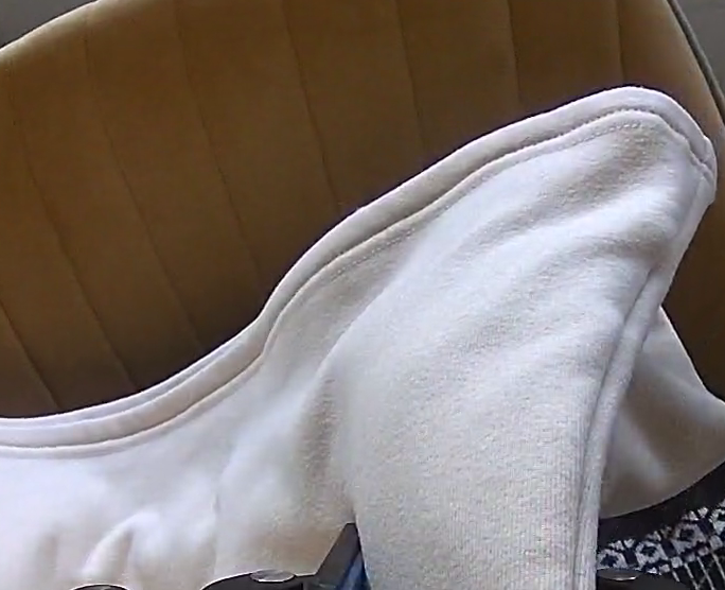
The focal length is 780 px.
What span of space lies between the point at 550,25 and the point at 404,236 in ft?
0.701

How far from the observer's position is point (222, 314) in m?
0.418

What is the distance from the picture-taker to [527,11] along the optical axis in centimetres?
33.7

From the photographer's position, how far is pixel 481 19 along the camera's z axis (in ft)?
1.116

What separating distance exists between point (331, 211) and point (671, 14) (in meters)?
0.190

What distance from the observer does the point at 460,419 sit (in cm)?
11.5

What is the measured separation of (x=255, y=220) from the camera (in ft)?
1.284

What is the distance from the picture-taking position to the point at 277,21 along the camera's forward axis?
34.9cm

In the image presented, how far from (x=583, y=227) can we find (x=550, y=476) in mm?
51

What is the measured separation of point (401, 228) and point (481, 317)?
1.90 inches

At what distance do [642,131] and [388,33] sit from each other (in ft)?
0.726

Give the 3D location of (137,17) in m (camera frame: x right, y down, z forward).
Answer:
(-0.110, -0.133, 0.355)

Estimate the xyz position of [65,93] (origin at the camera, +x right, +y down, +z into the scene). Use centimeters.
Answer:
(-15.0, -10.1, 37.0)

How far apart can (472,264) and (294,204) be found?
25.5 centimetres

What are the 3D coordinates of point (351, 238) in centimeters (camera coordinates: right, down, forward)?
(-0.3, -1.3, 18.0)

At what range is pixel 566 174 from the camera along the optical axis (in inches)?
5.76

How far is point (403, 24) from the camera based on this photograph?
34.5 centimetres

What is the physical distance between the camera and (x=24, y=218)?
0.393 meters
